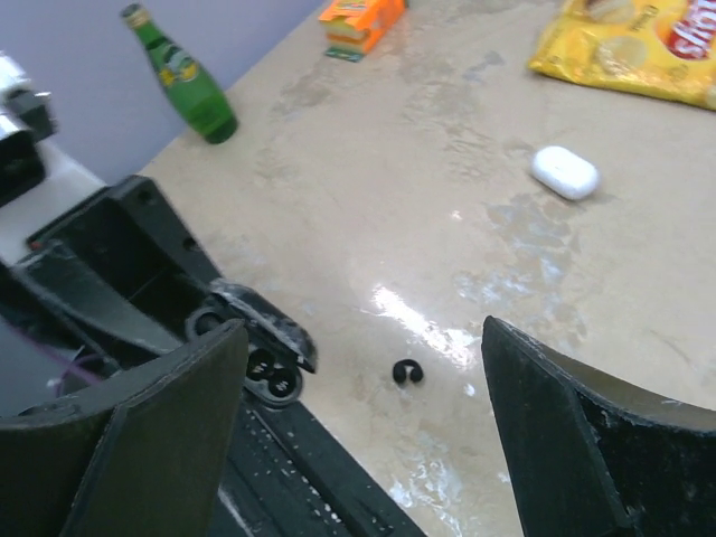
- the small dark earbud located at (401, 366) lateral offset from jaws: right 3.1 centimeters
- gripper approach offset of the small dark earbud located at (401, 366): 10.6 centimeters
